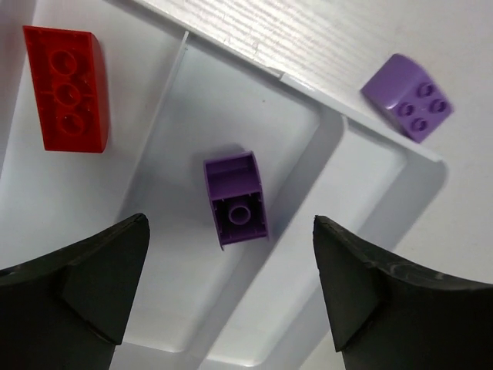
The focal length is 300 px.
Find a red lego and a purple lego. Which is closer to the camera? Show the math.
Red lego: at (65, 58), depth ≈ 15.7 cm
Purple lego: at (401, 89), depth ≈ 19.2 cm
Comparison: 15.7 < 19.2
Closer to the camera: red lego
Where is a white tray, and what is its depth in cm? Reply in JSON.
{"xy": [320, 154], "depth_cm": 19.3}
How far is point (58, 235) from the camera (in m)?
0.223
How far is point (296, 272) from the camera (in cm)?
26.9
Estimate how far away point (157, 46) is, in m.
0.177
